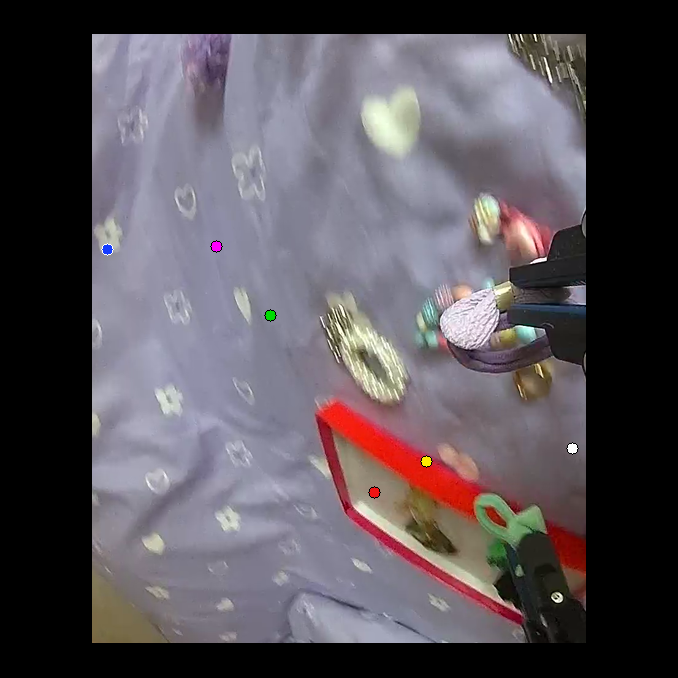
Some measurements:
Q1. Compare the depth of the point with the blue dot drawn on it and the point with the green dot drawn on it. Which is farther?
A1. the point with the blue dot drawn on it

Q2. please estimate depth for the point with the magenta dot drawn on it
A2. 38.8 cm

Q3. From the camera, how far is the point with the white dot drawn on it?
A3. 17.9 cm

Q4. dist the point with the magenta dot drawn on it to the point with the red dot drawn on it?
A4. 33.1 cm

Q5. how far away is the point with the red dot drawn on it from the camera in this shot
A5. 42.7 cm

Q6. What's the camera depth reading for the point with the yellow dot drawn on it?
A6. 29.7 cm

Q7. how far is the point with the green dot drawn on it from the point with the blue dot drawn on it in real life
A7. 27.9 cm

